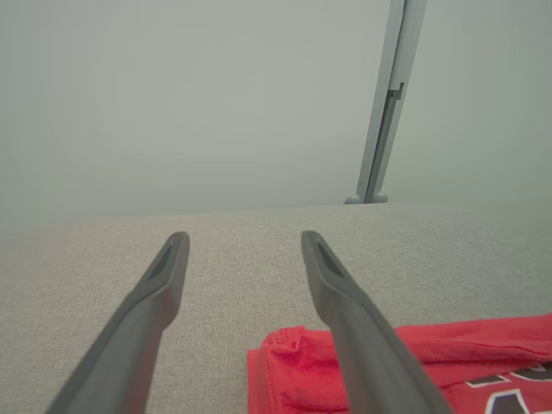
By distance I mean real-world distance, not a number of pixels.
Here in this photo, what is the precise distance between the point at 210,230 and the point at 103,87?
409 millimetres

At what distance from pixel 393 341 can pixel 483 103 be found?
0.823 metres

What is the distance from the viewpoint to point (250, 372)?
0.187 m

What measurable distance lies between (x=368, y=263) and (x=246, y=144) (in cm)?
43.0

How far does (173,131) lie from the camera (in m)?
0.598

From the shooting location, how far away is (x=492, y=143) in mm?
746

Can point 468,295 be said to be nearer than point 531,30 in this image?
Yes

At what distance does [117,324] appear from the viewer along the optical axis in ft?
0.204

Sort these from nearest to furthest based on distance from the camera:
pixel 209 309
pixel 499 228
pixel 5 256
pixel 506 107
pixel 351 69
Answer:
pixel 209 309
pixel 5 256
pixel 499 228
pixel 351 69
pixel 506 107

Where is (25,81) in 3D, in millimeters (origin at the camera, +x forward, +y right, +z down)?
(495, -483, -245)

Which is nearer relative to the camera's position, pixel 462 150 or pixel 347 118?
pixel 347 118

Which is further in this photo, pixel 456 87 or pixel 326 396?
pixel 456 87

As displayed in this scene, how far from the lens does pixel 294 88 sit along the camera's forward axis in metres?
0.607

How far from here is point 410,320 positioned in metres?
0.233

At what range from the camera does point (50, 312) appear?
0.748 feet

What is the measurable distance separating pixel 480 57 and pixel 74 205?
97.7 centimetres

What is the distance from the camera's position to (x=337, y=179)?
72.7 centimetres

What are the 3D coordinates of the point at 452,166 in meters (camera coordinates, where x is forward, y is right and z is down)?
(0.766, 0.454, -0.104)

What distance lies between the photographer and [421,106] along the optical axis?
68.0 cm

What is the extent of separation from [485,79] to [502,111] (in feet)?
0.335

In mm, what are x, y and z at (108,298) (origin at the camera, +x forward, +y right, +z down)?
(244, -156, 85)

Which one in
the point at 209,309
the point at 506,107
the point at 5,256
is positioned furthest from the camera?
the point at 506,107

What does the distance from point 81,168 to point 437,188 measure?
0.893 m
